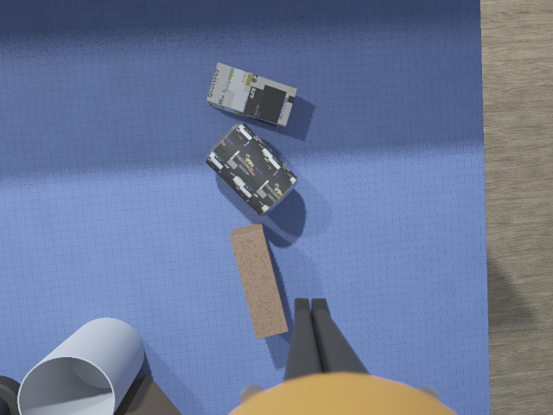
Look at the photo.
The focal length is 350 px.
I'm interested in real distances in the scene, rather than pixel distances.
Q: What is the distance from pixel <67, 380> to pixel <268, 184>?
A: 397 mm.
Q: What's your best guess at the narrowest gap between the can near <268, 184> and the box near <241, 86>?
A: 15 mm.
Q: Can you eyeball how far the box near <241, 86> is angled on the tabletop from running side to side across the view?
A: 17 degrees.
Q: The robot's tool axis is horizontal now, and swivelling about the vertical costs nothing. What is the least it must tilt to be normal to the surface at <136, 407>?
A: 0 degrees.
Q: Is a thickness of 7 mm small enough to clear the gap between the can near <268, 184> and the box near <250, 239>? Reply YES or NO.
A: YES.
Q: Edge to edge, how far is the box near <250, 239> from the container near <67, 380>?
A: 172 mm.
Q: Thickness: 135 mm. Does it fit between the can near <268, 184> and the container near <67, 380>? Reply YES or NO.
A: YES.
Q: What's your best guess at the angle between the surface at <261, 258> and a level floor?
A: 0 degrees.
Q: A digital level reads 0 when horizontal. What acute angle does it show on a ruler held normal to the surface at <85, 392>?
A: 0 degrees.
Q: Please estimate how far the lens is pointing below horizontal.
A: 84 degrees.
